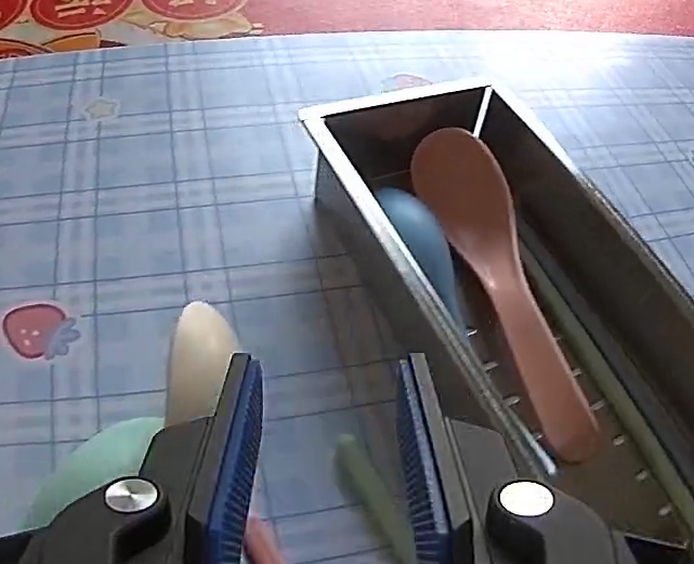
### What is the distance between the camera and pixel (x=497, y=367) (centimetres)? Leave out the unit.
24.1

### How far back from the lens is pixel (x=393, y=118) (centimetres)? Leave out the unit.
27.4

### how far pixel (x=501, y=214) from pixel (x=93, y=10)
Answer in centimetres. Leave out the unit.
27.9

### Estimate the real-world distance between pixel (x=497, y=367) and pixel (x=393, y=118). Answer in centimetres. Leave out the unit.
11.1

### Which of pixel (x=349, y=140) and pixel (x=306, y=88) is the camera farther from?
pixel (x=306, y=88)

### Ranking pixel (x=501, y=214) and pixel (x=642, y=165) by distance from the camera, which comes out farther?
pixel (x=642, y=165)

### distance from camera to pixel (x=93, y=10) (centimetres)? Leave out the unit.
36.5

